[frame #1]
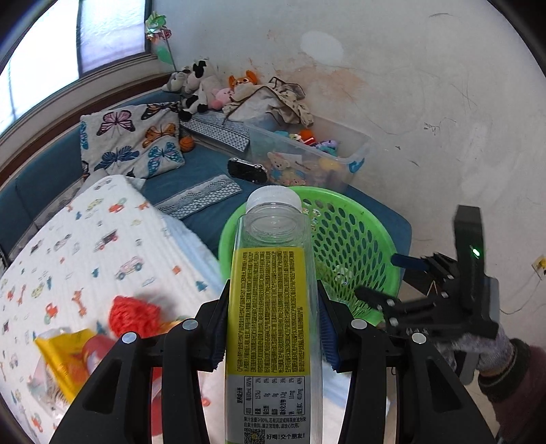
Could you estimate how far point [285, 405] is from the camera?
Somewhere near 62mm.
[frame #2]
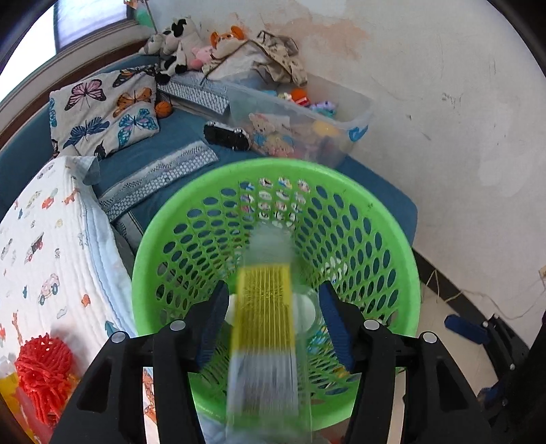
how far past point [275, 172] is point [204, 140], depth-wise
Just about 480mm.
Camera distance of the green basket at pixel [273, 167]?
The camera is 232mm from the green basket at pixel [273, 167].
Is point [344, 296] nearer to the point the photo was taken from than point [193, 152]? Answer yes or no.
yes
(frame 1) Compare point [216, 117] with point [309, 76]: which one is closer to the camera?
It looks like point [309, 76] is nearer.
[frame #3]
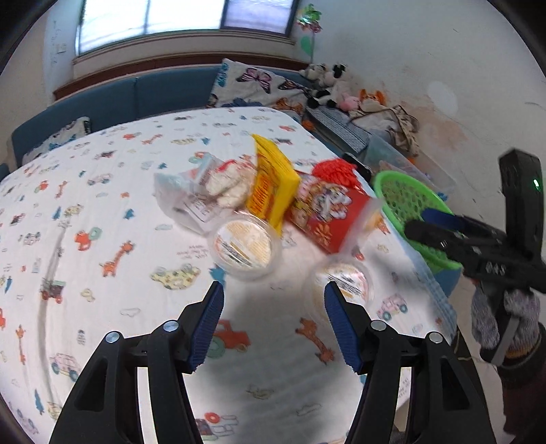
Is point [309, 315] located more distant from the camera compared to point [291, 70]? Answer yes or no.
no
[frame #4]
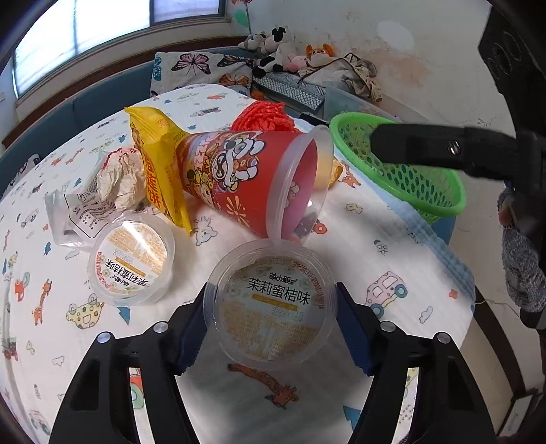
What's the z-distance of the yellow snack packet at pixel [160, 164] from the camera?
Looks like 104mm.
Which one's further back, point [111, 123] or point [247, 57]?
Farther: point [247, 57]
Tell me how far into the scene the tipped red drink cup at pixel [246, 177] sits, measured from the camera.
Estimated at 113mm.
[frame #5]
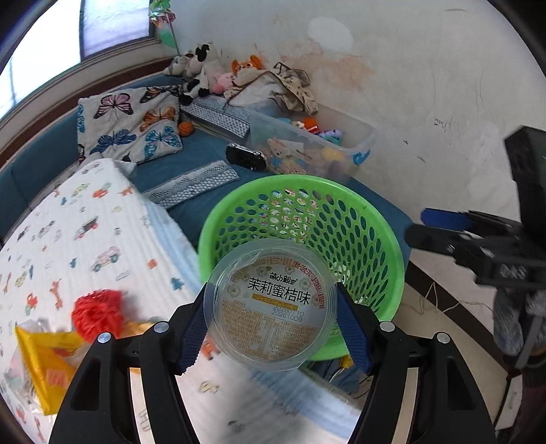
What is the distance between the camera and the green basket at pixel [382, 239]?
286mm.
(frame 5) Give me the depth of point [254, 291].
Its depth is about 104mm.
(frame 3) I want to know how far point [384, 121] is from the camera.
Looks like 884mm.
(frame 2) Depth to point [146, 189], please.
Roughly 581mm from the viewpoint.
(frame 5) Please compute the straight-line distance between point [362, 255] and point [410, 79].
Straight line: 656mm.
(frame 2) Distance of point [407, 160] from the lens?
Approximately 604mm.
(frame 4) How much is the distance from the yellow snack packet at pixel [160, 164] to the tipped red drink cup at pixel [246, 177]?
Around 51mm, point to point.
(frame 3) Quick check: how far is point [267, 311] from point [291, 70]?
Somewhere around 1563mm.
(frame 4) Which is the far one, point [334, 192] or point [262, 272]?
The farther one is point [334, 192].
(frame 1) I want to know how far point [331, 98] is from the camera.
Maybe 724mm.
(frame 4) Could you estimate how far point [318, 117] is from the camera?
Approximately 857mm.
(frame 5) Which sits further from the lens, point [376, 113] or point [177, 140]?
Point [177, 140], I'd say.
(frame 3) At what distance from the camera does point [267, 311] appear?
Roughly 188mm.
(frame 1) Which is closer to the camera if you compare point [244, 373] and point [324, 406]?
Should be point [244, 373].
